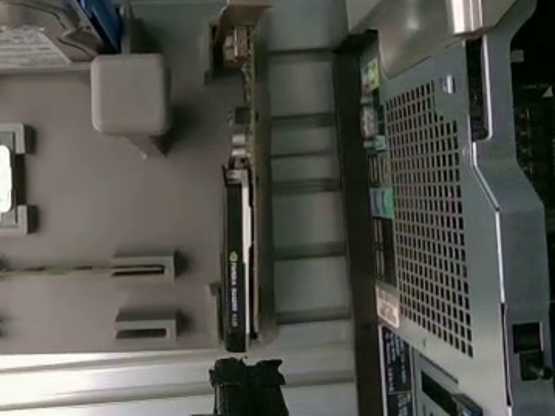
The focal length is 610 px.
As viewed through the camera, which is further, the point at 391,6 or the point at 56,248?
the point at 56,248

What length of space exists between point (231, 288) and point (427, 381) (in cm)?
13.4

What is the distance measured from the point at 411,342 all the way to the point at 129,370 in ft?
0.561

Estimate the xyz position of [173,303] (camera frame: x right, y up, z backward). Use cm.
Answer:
(-6.3, -5.8, -36.3)

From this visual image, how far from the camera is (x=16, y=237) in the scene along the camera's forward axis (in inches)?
13.77

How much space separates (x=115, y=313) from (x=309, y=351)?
12.2 cm

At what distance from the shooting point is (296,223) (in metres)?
0.377

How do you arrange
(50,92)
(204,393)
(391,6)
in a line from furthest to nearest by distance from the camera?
(204,393), (50,92), (391,6)

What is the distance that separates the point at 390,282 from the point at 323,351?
0.071 metres

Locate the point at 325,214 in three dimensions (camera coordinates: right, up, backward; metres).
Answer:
(0.029, -0.004, -0.379)

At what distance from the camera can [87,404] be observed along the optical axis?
36.6 cm

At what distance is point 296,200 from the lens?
14.83 inches

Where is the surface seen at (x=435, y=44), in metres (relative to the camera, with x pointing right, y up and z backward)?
(0.062, 0.065, -0.246)

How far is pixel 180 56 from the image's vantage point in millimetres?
360

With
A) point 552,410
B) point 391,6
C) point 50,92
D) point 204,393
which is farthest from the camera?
point 204,393

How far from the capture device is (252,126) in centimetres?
28.9

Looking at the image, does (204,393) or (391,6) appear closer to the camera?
(391,6)

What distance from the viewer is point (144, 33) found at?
358 mm

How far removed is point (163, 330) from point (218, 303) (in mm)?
43

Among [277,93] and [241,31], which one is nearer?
[241,31]

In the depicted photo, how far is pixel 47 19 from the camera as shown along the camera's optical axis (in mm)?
238

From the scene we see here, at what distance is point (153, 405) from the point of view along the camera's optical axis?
371 mm

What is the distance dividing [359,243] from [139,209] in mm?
131
